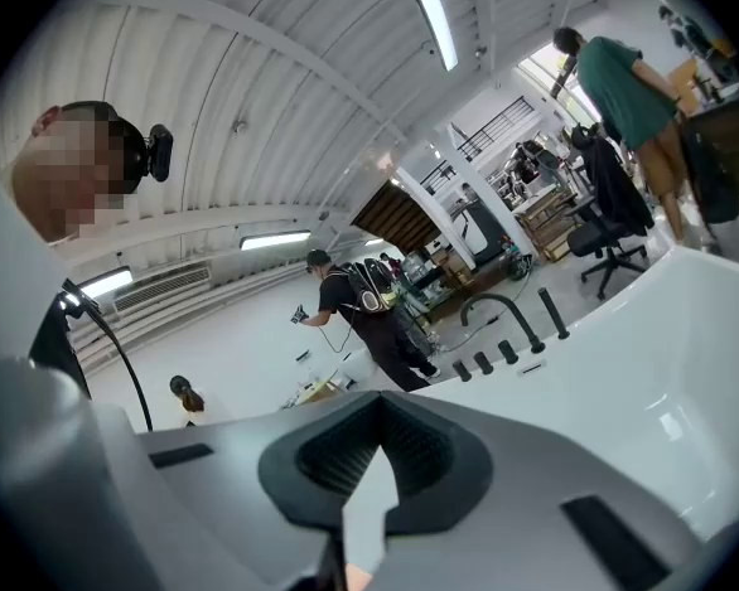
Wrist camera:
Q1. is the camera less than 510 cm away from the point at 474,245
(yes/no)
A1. yes

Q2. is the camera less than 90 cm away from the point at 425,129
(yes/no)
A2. no

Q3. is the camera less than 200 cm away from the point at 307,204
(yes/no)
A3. no

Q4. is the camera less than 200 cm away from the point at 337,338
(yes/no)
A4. no

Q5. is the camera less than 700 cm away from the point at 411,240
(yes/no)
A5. yes

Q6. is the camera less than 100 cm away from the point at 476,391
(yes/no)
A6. yes

